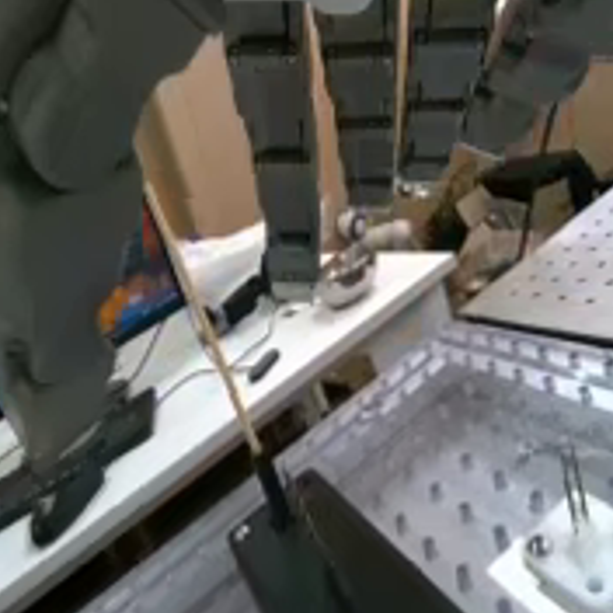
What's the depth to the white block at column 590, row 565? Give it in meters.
Its depth is about 0.18 m.

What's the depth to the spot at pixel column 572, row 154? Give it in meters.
Its depth is about 2.08 m.

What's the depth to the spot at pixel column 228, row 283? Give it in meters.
Its depth is about 1.06 m.

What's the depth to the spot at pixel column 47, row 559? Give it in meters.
Its depth is about 0.56 m.

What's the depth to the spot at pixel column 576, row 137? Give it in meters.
Its depth is about 2.61 m.

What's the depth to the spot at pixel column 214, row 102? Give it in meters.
Its depth is about 2.46 m.

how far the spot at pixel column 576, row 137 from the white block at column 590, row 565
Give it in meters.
2.89 m

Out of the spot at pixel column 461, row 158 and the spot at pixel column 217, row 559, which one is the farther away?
The more distant is the spot at pixel column 461, row 158.

